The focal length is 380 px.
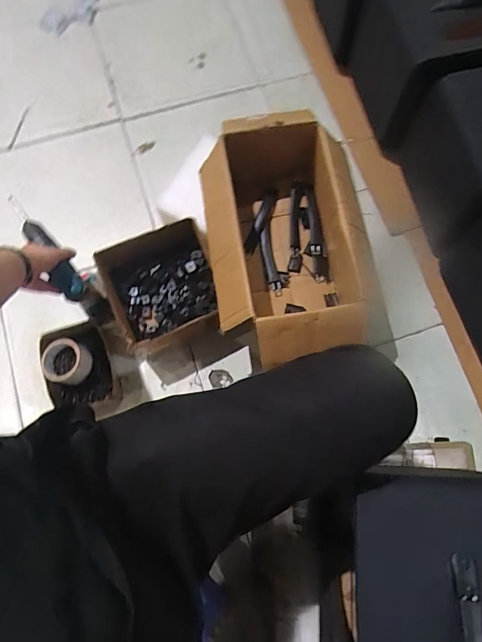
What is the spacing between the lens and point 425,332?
89.0 cm

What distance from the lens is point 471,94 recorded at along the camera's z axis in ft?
2.836

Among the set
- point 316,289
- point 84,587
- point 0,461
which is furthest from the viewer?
point 316,289

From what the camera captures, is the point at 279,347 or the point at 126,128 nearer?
the point at 279,347

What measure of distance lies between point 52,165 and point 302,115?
67.2 cm

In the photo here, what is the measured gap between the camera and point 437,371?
2.744 ft

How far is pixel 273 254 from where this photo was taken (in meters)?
0.855

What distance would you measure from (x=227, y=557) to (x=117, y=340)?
20.29 inches

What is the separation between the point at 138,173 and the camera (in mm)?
1034

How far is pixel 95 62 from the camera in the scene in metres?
1.141

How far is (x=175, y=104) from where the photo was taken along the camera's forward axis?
3.731ft

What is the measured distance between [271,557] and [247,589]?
9.5cm

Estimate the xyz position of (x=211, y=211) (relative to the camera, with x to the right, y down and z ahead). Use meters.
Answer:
(-0.063, -0.240, 0.868)

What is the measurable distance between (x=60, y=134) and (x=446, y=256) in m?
1.060

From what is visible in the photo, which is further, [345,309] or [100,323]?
[100,323]

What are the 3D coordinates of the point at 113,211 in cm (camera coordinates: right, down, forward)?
(-31.4, -27.1, 99.6)

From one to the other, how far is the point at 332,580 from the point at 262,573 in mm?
129

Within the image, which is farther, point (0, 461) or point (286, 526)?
point (286, 526)

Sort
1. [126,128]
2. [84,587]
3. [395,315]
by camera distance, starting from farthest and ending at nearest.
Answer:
1. [126,128]
2. [395,315]
3. [84,587]

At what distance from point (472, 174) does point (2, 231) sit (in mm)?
1255

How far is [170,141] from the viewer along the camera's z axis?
105.0cm

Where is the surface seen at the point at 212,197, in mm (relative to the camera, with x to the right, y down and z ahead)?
(-60, -271, 864)

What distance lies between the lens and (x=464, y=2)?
0.849 m
